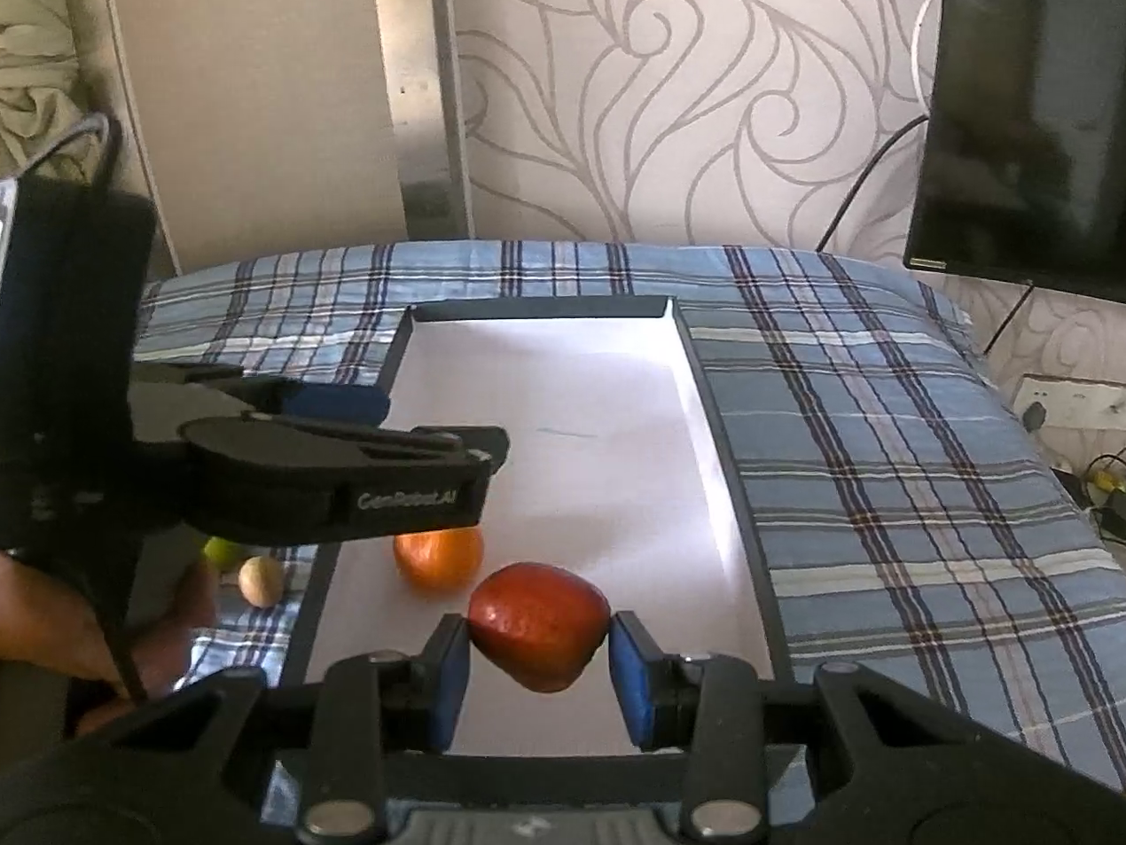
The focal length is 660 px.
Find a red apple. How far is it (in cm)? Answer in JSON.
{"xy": [540, 628], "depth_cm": 13.5}
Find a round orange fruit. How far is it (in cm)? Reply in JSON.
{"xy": [437, 558], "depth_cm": 27.6}
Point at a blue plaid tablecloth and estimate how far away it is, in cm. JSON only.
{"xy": [879, 455], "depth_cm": 34.5}
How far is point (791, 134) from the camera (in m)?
0.570
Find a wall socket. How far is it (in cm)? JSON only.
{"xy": [1084, 401], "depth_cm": 72.7}
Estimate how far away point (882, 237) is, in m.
0.627
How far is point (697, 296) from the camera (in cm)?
48.2
